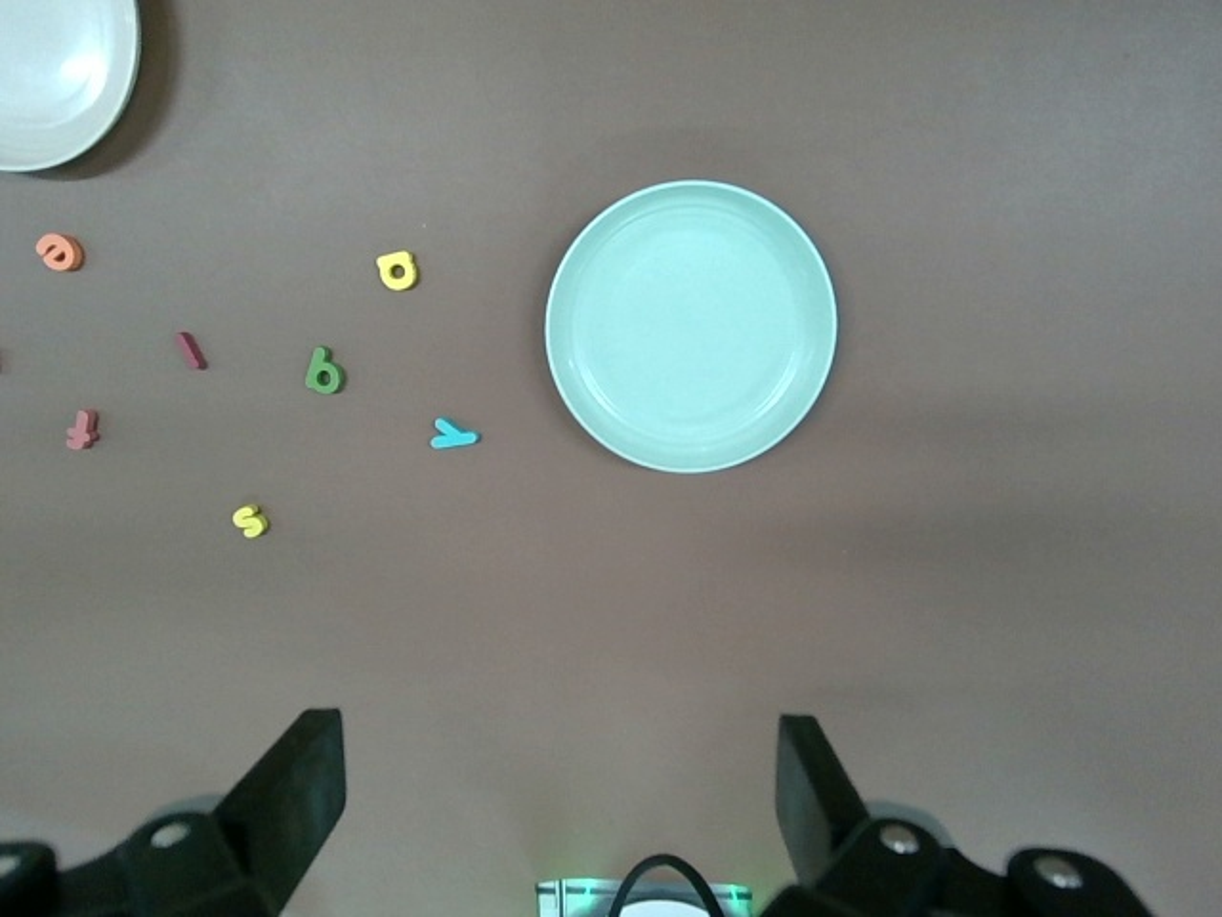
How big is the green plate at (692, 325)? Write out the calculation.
Actual size ≈ 20.1 cm
Edge pixels: (691, 180), (691, 472)
Size in pixels = 472 - 180 = 292 px
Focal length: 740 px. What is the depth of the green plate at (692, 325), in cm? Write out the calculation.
Distance = focal length * actual size / size in pixels = 740 * 20.1 / 292 = 50.9 cm
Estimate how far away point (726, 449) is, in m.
0.54
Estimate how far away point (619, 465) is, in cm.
56.2
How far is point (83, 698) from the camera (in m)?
0.64
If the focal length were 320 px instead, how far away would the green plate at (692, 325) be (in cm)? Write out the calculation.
Distance = focal length * actual size / size in pixels = 320 * 20.1 / 292 = 22.0 cm
